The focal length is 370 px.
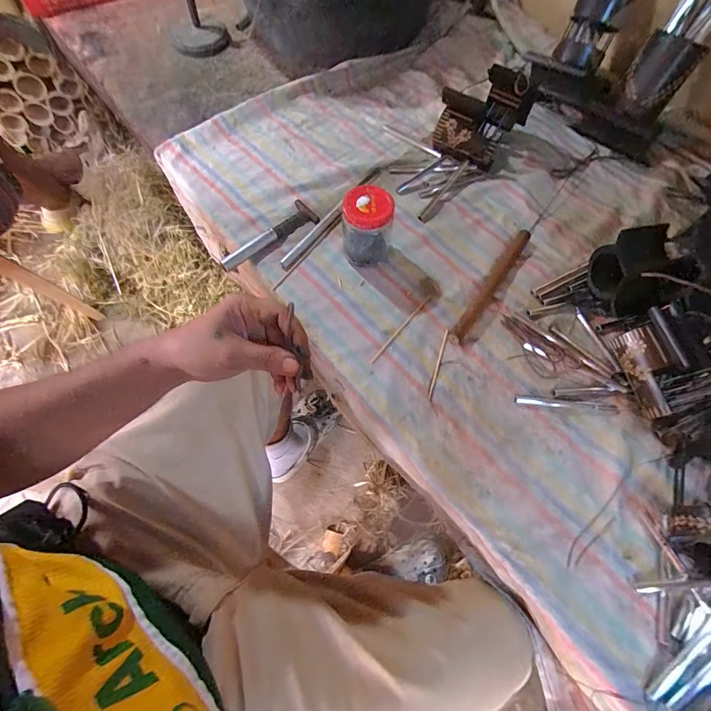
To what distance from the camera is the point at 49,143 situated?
1.233 meters

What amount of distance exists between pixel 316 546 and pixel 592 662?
2.078ft

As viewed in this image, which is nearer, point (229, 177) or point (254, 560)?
point (254, 560)

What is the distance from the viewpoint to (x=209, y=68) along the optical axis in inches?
27.10

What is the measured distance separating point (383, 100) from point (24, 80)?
111.2 centimetres

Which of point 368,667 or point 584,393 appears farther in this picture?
point 584,393

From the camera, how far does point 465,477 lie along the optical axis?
0.426 metres

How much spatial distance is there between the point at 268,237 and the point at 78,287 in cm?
84.9

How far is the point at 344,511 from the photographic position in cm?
90.7

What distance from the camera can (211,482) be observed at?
461 millimetres

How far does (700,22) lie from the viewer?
1.721ft

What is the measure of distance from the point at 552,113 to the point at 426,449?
64.0cm

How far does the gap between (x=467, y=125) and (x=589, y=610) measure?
65.4 cm

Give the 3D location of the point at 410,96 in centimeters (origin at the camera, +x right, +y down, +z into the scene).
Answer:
(10.1, -48.0, 68.5)

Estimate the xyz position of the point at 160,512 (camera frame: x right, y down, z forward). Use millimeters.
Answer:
(-226, 182, 427)

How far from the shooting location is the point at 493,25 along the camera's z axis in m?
0.672

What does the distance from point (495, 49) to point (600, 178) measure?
0.337m

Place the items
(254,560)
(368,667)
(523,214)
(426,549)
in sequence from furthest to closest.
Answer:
1. (426,549)
2. (523,214)
3. (254,560)
4. (368,667)

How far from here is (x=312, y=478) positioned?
926 mm

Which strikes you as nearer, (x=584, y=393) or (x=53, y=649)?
(x=53, y=649)

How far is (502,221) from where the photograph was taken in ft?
1.865

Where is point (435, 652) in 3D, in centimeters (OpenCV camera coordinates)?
(8.4, 31.4, 38.9)

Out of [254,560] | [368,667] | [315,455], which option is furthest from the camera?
[315,455]
